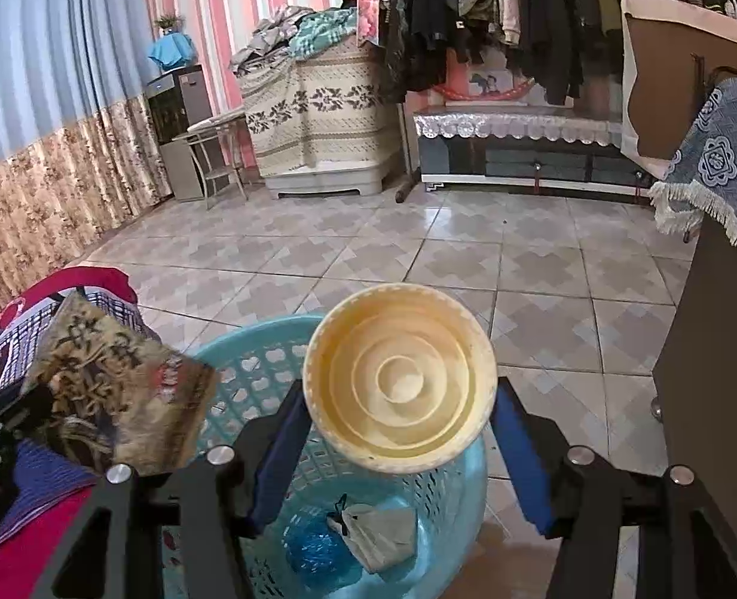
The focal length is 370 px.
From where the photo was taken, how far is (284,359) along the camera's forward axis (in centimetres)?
30.7

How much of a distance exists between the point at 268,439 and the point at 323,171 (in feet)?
6.241

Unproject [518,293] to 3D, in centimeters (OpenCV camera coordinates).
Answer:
(45.3, -1.7, 105.1)

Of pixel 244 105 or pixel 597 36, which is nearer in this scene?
pixel 597 36

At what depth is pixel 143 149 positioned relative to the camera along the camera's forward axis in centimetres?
233.0

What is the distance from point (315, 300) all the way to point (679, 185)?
1.045 metres

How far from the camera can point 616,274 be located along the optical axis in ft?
3.370

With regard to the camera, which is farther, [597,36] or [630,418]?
[597,36]

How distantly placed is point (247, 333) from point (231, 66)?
77.06 inches

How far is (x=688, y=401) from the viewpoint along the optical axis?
1.451ft

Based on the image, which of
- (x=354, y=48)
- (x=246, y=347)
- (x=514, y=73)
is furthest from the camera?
(x=514, y=73)

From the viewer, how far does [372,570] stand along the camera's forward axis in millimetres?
288

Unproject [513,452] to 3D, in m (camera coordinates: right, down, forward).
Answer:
(0.038, 0.041, 0.086)

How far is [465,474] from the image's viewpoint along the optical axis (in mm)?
167

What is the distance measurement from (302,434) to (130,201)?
3013 mm

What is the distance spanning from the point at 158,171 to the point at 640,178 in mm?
3255

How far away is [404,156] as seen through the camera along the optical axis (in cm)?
200.2

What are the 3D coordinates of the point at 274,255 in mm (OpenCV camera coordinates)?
(-400, -183, 1515)

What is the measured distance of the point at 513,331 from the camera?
926mm

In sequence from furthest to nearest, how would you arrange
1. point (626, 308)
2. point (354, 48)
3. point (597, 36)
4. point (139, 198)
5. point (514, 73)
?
point (139, 198) > point (514, 73) > point (354, 48) > point (597, 36) > point (626, 308)

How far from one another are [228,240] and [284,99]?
0.775 m

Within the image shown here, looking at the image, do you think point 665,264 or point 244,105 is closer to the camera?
point 665,264

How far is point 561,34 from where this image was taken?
1.019 meters
